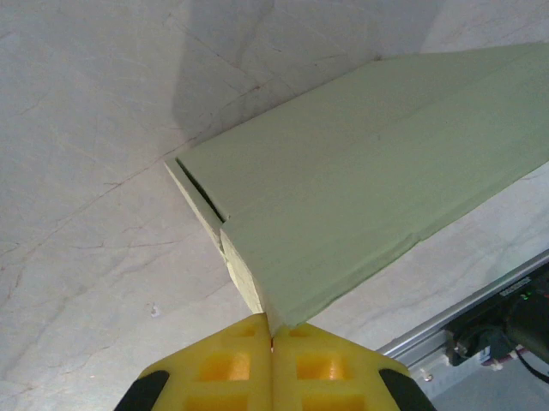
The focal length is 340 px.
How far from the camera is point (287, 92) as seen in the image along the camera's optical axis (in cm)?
20.4

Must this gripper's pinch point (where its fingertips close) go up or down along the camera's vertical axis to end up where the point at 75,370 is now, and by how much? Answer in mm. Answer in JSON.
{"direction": "down", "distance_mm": 73}

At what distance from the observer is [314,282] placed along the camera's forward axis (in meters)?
0.078

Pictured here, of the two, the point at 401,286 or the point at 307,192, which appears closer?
the point at 307,192

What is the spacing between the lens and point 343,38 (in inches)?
8.02

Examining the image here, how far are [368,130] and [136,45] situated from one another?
12.4 cm

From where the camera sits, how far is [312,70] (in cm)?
20.4

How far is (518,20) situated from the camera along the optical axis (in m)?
0.249

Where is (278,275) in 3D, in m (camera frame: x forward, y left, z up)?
(0.080, -0.002, -0.016)

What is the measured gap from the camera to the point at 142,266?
0.691 ft

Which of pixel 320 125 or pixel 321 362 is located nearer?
pixel 321 362

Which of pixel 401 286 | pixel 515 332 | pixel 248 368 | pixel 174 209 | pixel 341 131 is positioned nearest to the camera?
pixel 248 368

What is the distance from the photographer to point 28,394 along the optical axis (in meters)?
0.214

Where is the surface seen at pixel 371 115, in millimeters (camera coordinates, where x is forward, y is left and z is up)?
(125, -38, 34)

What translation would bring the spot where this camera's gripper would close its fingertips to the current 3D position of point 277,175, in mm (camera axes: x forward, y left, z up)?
(19, -2, 45)

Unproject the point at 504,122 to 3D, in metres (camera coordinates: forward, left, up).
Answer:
(0.100, -0.071, 0.026)

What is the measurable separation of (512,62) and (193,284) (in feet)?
0.676

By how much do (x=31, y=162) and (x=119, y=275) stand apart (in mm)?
81

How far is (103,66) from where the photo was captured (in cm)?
16.3

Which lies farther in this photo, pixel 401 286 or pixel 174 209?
pixel 401 286

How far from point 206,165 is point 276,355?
9.0 centimetres

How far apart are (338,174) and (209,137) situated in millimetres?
114

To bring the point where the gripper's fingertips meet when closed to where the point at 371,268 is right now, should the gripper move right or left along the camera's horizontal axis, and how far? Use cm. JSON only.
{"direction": "right", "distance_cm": 2.3}

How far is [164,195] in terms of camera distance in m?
0.199

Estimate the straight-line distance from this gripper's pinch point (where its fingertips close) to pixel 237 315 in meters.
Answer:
0.170

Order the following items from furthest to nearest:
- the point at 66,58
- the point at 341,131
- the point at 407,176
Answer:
the point at 66,58, the point at 341,131, the point at 407,176
